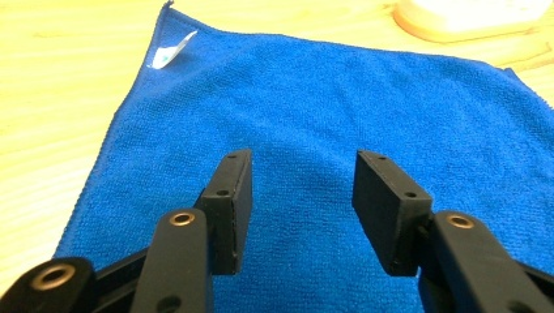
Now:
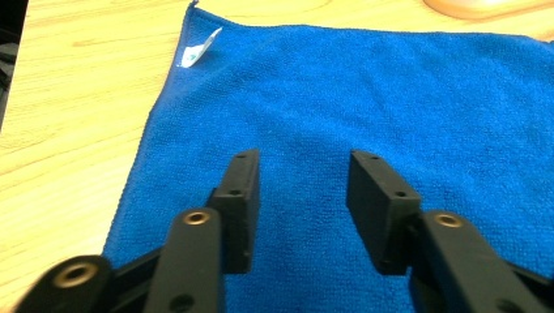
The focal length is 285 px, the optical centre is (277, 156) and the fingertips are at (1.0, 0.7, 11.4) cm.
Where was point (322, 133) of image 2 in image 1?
[293, 144]
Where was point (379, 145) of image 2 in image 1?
[348, 158]
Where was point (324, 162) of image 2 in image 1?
[294, 173]
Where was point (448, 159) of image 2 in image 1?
[413, 175]
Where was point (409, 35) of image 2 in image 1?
[381, 53]
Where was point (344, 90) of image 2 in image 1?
[317, 102]
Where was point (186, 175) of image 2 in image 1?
[150, 181]
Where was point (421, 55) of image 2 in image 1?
[391, 72]
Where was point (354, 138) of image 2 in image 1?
[325, 150]
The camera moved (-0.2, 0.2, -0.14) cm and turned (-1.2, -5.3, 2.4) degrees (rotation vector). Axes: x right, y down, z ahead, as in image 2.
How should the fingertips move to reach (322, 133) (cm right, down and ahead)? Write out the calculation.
Same point in image 1: (293, 144)
Lens distortion: small
Without the rotation = (293, 144) rotated by (1.2, 5.3, -2.4) degrees = (319, 137)
Disparity in y = 137 - 133 = 4 px, too small to triangulate
Estimated depth ~ 16.5 cm
Right of the camera = (x - centre x) * depth / focal length = (322 - 277) * 16.5 / 285 = 2.6 cm
Down from the camera = (y - centre y) * depth / focal length = (133 - 156) * 16.5 / 285 = -1.3 cm
Offset = (right, down, depth) - fingertips = (2.6, -1.3, 16.5) - (1.0, 0.7, 11.4) = (1.6, -2.0, 5.1) cm
Between the fingers? no
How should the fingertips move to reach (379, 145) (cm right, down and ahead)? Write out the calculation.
Same point in image 1: (348, 158)
Lens distortion: small
Without the rotation = (348, 158) rotated by (1.2, 5.3, -2.4) degrees = (377, 148)
Disparity in y = 148 - 145 = 3 px, too small to triangulate
Estimated depth ~ 16.3 cm
Right of the camera = (x - centre x) * depth / focal length = (379 - 277) * 16.3 / 285 = 5.8 cm
Down from the camera = (y - centre y) * depth / focal length = (145 - 156) * 16.3 / 285 = -0.6 cm
Offset = (right, down, depth) - fingertips = (5.8, -0.6, 16.3) - (1.0, 0.7, 11.4) = (4.8, -1.3, 4.9) cm
Between the fingers? no
